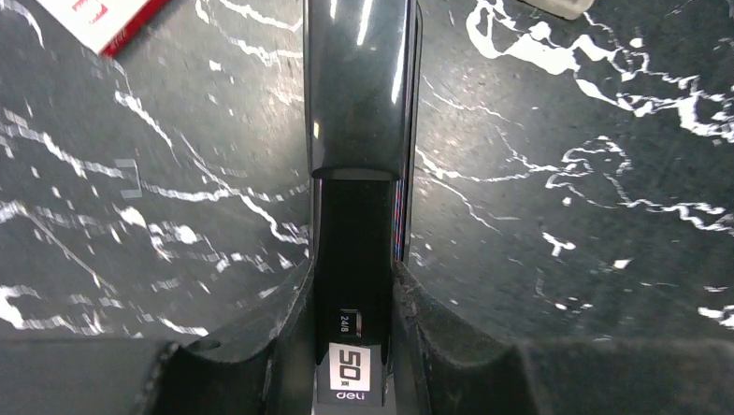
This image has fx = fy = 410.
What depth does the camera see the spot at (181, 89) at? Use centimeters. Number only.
15.7
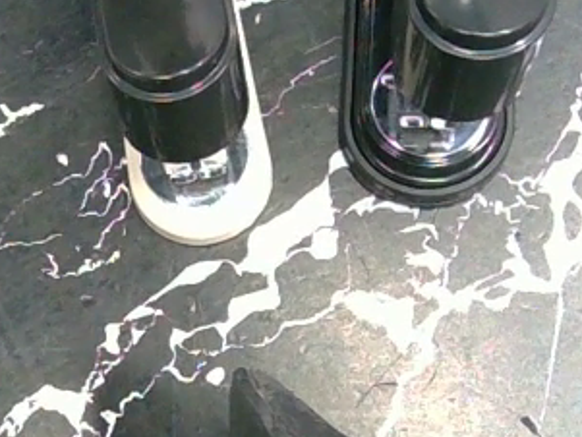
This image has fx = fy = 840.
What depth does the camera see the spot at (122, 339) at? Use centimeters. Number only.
21.3
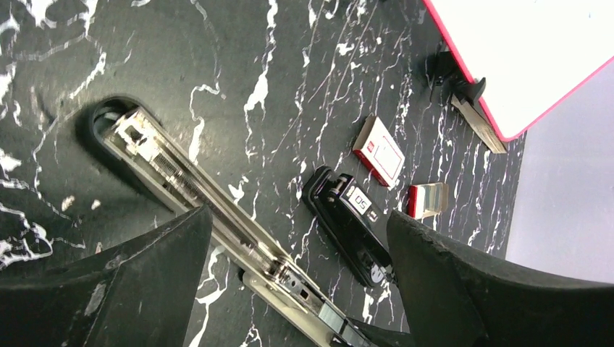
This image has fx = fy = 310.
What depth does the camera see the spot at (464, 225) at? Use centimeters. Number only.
50.6
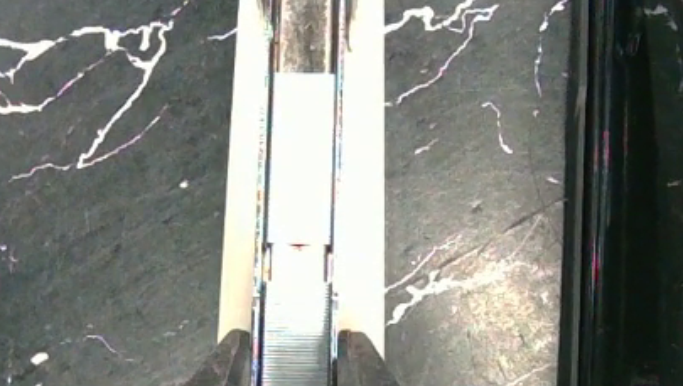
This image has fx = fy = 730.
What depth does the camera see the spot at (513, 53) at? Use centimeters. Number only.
17.2
